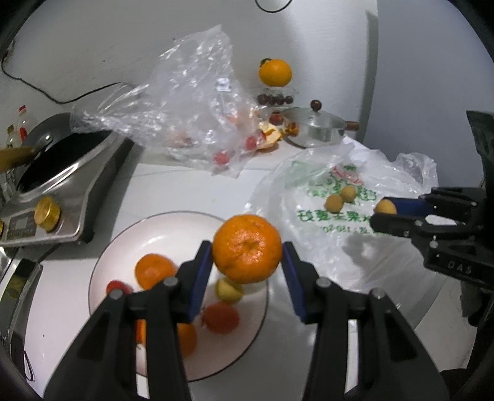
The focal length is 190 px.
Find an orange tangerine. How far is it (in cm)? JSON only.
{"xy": [247, 248], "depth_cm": 10.4}
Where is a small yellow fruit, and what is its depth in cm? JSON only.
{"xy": [228, 289], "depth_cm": 14.5}
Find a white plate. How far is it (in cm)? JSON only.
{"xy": [129, 234], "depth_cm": 18.3}
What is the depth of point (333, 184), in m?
0.300
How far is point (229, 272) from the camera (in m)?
0.105
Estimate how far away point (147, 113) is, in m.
0.318
